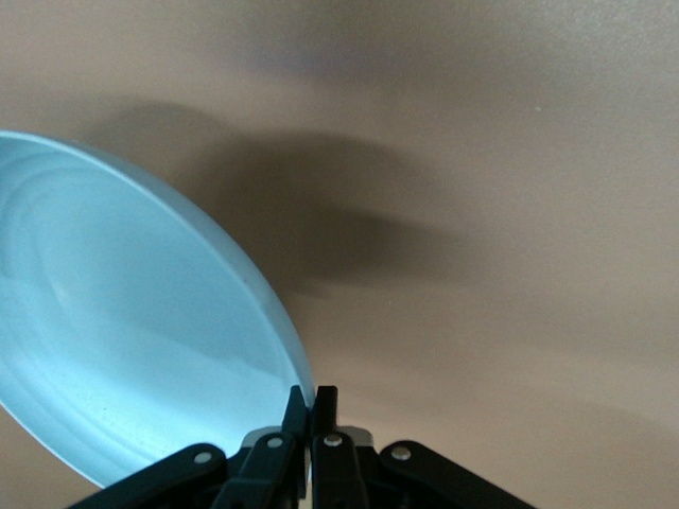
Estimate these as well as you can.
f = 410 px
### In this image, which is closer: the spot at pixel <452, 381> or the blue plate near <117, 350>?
the blue plate near <117, 350>

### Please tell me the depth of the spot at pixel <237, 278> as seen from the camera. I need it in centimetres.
13.2 centimetres

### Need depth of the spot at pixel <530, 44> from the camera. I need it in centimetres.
15.4 centimetres

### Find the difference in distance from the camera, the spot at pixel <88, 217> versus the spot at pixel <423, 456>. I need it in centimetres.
5.9 centimetres

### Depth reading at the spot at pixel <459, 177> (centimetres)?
18.8 centimetres

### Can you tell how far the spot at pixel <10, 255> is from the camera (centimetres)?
18.4 centimetres

